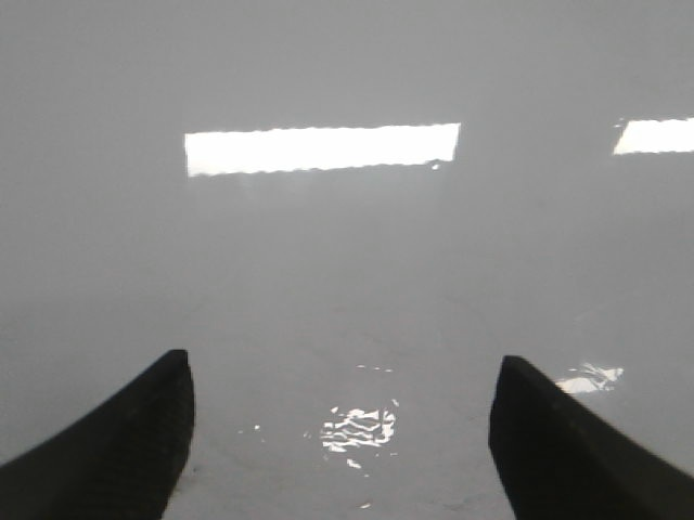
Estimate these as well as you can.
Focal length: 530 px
<question>Straight-line distance, the spot at pixel (540, 195) to the spot at pixel (59, 49)? Give it in centimeters.</question>
<answer>24.5 centimeters</answer>
<question>What's nearer the camera in this picture, the spot at pixel (215, 360) or the spot at pixel (262, 79)?</question>
<answer>the spot at pixel (215, 360)</answer>
<question>How far apart, point to point, are the spot at pixel (215, 360) and the spot at pixel (491, 199)? Give it in centimeters.</question>
<answer>16.0 centimeters</answer>
<question>i need the depth for the spot at pixel (59, 49)
Give it in centimeters.</question>
<answer>23.9 centimeters</answer>
<question>So how far away from us is the spot at pixel (491, 199) in this picture? Give it in centimeters.</question>
<answer>28.2 centimeters</answer>
